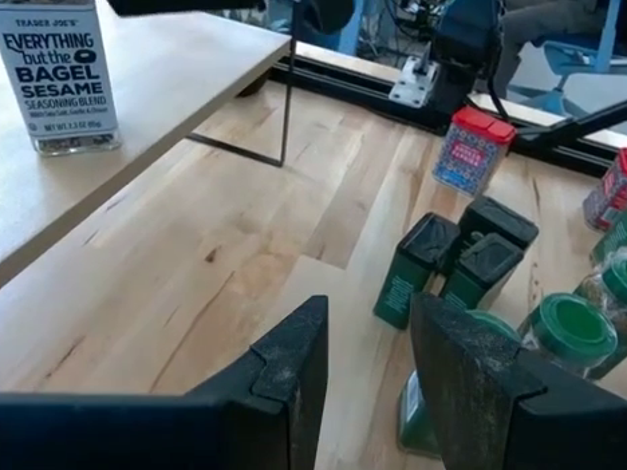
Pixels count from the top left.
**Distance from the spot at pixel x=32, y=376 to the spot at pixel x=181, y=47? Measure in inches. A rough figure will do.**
They're about 11 inches apart.

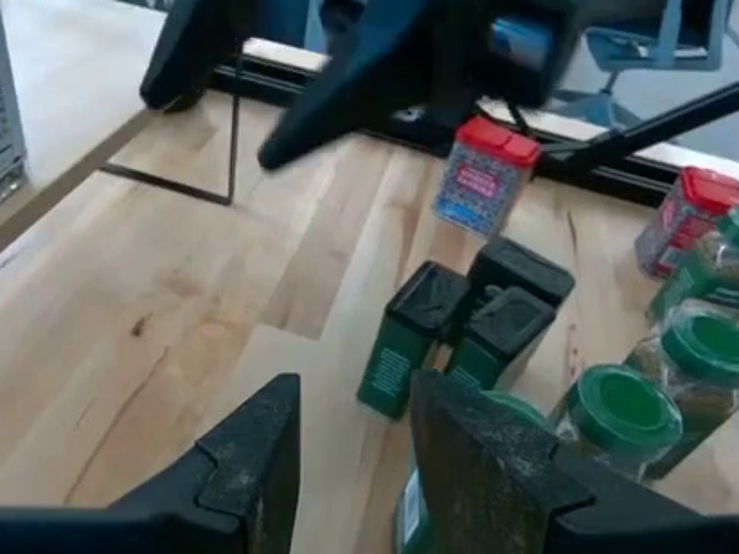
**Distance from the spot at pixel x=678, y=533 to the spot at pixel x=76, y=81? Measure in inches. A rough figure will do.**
They're about 14 inches apart.

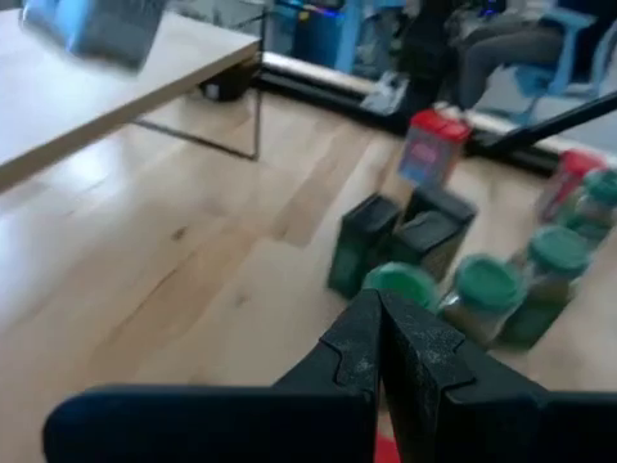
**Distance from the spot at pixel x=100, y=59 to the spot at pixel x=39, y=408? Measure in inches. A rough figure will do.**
They're about 9 inches apart.

